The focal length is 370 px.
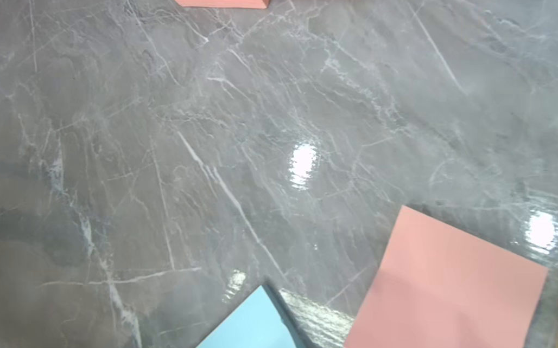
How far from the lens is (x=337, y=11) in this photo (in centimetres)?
23.8

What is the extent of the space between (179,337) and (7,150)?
0.223 metres

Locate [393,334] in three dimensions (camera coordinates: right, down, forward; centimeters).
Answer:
(5.6, 7.3, 17.0)

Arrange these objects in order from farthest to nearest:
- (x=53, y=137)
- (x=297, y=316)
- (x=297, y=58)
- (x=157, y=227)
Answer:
(x=53, y=137), (x=157, y=227), (x=297, y=58), (x=297, y=316)

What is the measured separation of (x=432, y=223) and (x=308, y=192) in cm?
7.7

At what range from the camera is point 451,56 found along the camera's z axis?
197mm

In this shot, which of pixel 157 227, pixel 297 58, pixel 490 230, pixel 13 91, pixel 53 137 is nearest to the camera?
pixel 490 230

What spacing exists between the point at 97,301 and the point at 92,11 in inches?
8.62

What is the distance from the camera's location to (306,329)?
212 mm

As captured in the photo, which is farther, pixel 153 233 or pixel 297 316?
pixel 153 233

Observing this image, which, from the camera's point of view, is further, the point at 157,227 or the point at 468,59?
the point at 157,227

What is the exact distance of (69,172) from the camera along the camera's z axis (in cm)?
32.2

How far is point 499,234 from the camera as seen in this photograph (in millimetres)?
169

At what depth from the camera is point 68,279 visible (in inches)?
11.91

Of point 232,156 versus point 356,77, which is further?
point 232,156

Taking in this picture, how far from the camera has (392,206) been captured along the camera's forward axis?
7.84 inches

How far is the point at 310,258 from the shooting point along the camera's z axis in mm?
218

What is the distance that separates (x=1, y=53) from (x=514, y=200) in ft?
1.439

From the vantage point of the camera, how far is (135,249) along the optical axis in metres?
0.279

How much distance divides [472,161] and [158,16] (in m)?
0.257

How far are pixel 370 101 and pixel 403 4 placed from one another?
63 mm

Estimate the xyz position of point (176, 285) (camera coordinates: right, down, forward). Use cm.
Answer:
(-6.2, 6.7, 25.9)

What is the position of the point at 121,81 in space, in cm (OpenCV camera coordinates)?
(-11.5, -6.7, 31.6)
